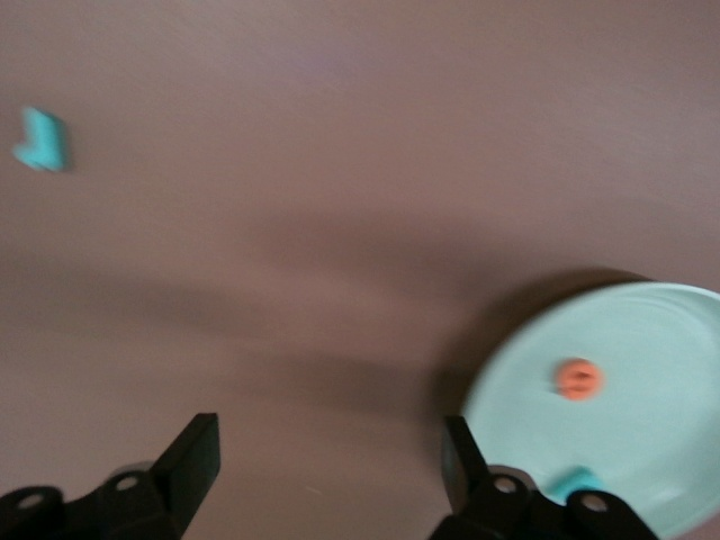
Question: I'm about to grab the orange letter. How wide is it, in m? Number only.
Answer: 0.031

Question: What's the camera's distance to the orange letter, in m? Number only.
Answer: 0.266

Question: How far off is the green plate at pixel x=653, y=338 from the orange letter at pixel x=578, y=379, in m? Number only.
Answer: 0.051

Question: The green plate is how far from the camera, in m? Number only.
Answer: 0.263

